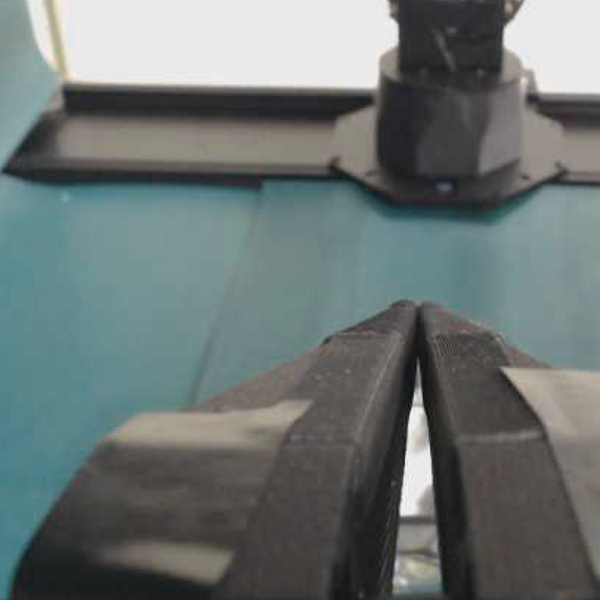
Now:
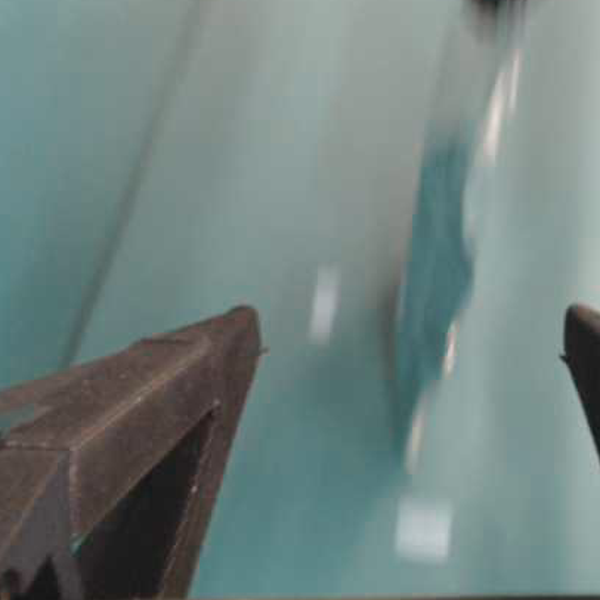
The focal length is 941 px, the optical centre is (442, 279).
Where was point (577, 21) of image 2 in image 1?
[491, 302]
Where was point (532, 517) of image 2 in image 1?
out of view
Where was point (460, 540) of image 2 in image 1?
out of view
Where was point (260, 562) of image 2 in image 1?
out of view
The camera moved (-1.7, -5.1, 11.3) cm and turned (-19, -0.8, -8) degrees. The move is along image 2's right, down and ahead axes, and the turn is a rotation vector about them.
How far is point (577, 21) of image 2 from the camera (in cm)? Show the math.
Match in image 1: (491, 302)
Lens distortion: small
Without the rotation = (491, 302) rotated by (19, 0.8, 8) degrees = (526, -10)
Shift in x = 526 − 577 = -51 px
Pixels from centre = 526 − 442 = 84 px
Depth = (focal length × move right − pixels from centre × move ahead) / shift = (941 × (-1.7) − 84 × 11.3) / (-51) = (-1599.7 − 949.2) / (-51) = -2548.9 / (-51) = 50.0 cm
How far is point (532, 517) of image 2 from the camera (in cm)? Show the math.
Match in image 1: out of view, so can't triangulate
Estimated depth ≈ 32.4 cm
